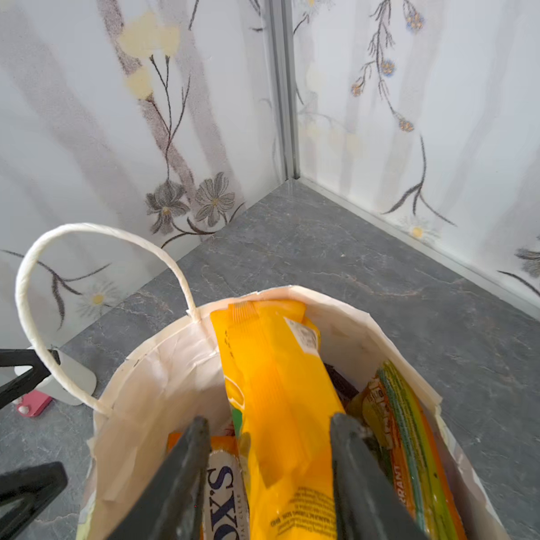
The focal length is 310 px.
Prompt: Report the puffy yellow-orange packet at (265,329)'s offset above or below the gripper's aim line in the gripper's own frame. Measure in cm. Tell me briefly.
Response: Move 2.8 cm down.

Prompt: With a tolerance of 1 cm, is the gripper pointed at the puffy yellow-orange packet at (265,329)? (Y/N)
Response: N

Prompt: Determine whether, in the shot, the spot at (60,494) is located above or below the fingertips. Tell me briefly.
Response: The spot at (60,494) appears below the fingertips in the shot.

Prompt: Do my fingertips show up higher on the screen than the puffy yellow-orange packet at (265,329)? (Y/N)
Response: N.

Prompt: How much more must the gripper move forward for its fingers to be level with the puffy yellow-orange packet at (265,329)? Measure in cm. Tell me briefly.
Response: Roughly 8.2 cm ahead of the tips.

